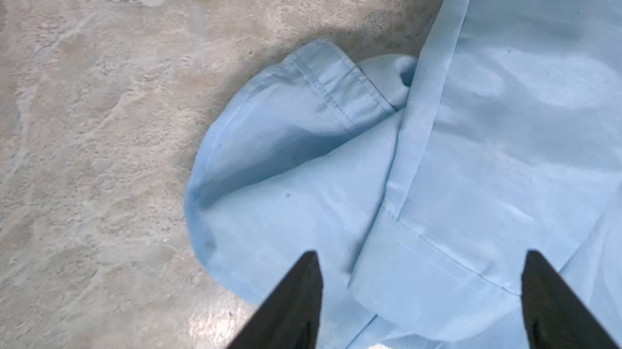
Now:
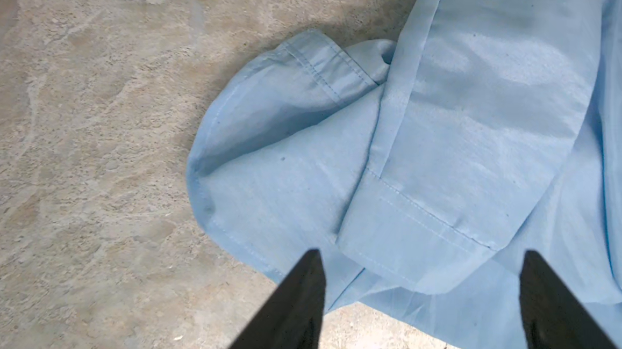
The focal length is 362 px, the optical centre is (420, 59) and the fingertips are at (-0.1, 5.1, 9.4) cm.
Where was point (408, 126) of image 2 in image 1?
[430, 161]
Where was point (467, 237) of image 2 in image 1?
[496, 285]
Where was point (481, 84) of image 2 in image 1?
[517, 110]
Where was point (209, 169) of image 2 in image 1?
[209, 200]
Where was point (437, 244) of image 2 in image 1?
[461, 293]
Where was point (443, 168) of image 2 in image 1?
[470, 210]
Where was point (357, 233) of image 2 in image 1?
[371, 279]
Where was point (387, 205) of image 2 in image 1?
[406, 251]
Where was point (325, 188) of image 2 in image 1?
[336, 226]
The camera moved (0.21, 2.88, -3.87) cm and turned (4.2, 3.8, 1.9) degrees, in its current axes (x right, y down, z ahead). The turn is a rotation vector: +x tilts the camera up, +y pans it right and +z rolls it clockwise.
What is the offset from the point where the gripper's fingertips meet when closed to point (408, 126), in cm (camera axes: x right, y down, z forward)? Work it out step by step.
In image 1: (430, 161)
Lens distortion: small
Corrected for the turn = (430, 161) rotated by (-4.2, -3.8, -1.9) degrees = (410, 190)
Shift in y = 190 - 126 = 64 px
Pixels from centre = 190 - 59 = 131 px
Depth = (focal length * move down - pixels from centre * move ahead) / shift = (362 * 2.88 - 131 * (-3.87)) / 64 = (1042.56 - (-506.97)) / 64 = 1549.53 / 64 = 24.2 cm
Right of the camera: about -0.8 cm
Down from the camera: about 4.2 cm
From the fingertips = (right, down, depth) - fingertips = (-0.8, 4.2, 24.2) - (-0.1, 5.1, 9.4) = (-0.7, -0.9, 14.8) cm
Between the fingers? no
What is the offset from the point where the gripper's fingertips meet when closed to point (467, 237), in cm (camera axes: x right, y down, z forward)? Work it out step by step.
In image 1: (496, 285)
Lens distortion: small
Corrected for the turn = (496, 285) rotated by (-4.2, -3.8, -1.9) degrees = (483, 318)
Shift in y = 318 - 237 = 81 px
Pixels from centre = 318 - 59 = 259 px
Depth = (focal length * move down - pixels from centre * move ahead) / shift = (362 * 2.88 - 259 * (-3.87)) / 81 = (1042.56 - (-1002.33)) / 81 = 2044.89 / 81 = 25.2 cm
Right of the camera: about 3.2 cm
Down from the camera: about 11.6 cm
From the fingertips = (right, down, depth) - fingertips = (3.2, 11.6, 25.2) - (-0.1, 5.1, 9.4) = (3.3, 6.5, 15.8) cm
Between the fingers? no
